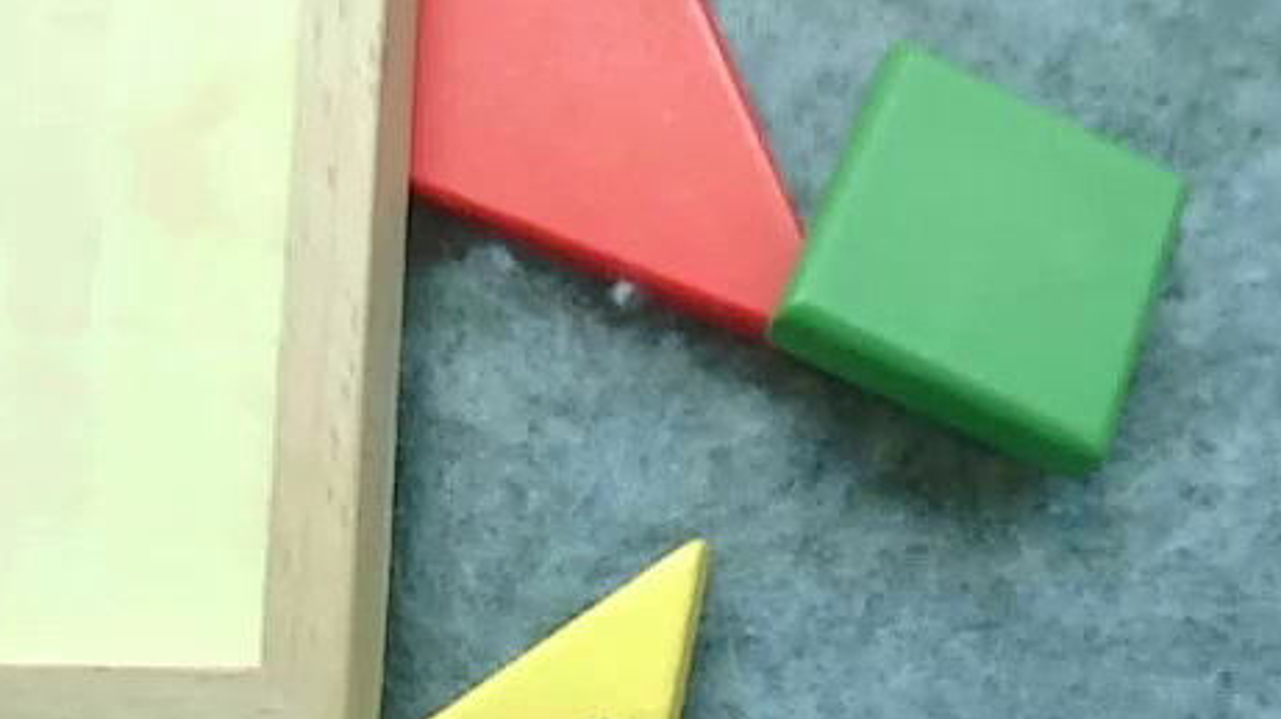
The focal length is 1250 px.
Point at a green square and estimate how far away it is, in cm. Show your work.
Position in the image: (987, 251)
Opposite edges: (827, 192), (1143, 329)
Size in the image = √((1143 - 827)² + (329 - 192)²) = 344 px
Real size ≈ 3.4 cm
Depth = focal length × real size / size in the image = 1250 × 3.4 / 344 = 12.4 cm
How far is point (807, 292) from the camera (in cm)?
12.1
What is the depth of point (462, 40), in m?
0.143
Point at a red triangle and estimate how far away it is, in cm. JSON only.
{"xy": [559, 87], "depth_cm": 14.1}
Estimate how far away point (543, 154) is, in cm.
13.9
